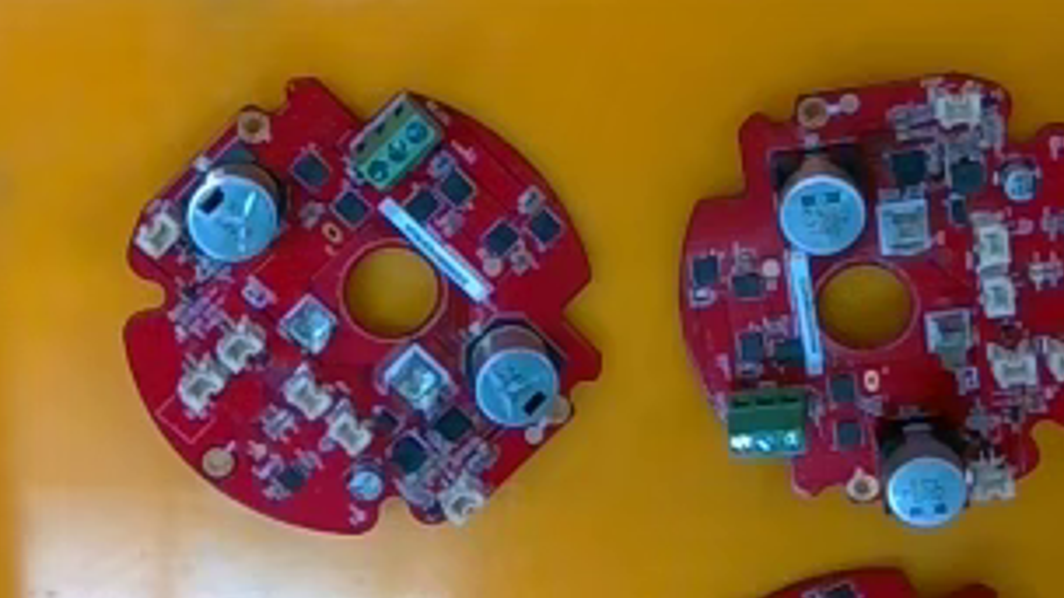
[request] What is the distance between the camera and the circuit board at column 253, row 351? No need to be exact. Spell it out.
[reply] two hundred seventy-three millimetres
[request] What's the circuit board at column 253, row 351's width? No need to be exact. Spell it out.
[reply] ninety-one millimetres
